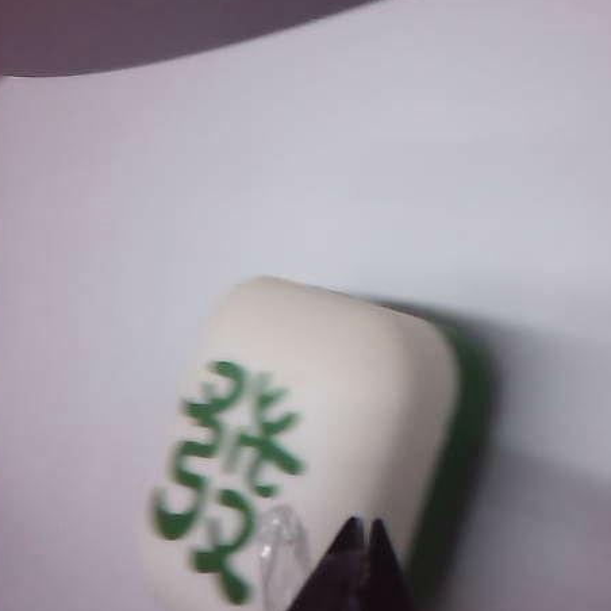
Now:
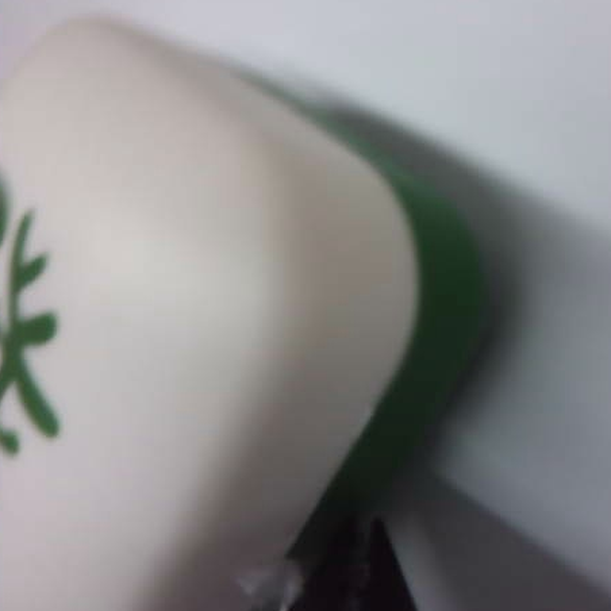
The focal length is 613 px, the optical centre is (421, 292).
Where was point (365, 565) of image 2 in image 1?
on the gripper
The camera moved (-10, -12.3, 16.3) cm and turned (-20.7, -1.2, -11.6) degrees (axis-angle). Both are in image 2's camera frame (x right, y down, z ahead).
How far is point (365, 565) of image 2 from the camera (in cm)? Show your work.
Match in image 1: it moves with the camera, so can't triangulate
Depth ≈ 8.7 cm
